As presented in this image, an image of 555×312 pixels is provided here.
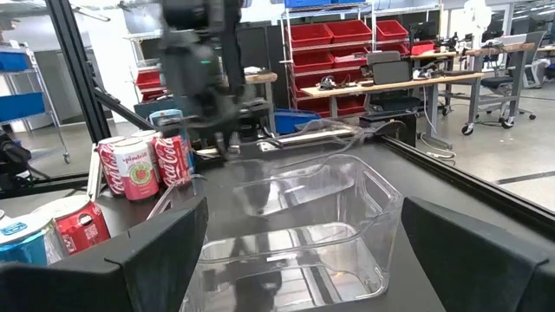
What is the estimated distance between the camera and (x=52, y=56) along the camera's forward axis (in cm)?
405.6

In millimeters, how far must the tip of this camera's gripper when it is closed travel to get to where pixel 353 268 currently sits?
264

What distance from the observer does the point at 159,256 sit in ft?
0.242

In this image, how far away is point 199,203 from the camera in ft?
0.326

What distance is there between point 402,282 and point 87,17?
4.746 meters

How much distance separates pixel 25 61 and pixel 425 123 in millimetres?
4842

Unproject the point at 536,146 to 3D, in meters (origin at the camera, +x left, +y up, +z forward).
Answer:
(-2.222, 0.104, 2.415)

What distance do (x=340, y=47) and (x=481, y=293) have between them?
11.740 feet

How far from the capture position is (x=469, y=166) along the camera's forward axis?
7.124 ft

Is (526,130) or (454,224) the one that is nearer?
(454,224)

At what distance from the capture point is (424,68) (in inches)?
108.13

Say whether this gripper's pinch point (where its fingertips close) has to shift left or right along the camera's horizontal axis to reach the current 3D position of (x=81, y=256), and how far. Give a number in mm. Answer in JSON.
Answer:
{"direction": "left", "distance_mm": 54}

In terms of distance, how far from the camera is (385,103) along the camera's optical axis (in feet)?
8.743

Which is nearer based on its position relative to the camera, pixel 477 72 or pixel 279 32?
pixel 477 72

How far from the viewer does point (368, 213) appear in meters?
0.347

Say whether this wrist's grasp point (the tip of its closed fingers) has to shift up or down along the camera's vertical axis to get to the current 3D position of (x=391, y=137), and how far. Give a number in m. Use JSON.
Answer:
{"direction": "up", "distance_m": 0.077}

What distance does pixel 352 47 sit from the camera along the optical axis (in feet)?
11.051

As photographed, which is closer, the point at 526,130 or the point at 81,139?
the point at 526,130

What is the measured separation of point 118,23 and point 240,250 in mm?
4394

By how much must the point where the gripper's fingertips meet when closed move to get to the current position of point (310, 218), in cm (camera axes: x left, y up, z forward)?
(-3.8, -7.6, 33.1)

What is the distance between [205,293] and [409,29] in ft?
13.052

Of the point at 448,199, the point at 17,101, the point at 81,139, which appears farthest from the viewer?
the point at 81,139

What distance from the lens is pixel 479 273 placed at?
0.071 meters

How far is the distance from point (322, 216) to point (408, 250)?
0.130 meters

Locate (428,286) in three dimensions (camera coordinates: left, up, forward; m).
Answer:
(-0.159, -0.136, 0.297)

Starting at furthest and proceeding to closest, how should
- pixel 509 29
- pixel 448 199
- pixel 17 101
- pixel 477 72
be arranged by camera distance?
pixel 509 29 → pixel 17 101 → pixel 477 72 → pixel 448 199

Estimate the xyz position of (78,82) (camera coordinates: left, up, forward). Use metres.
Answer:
(0.456, 0.171, 0.637)
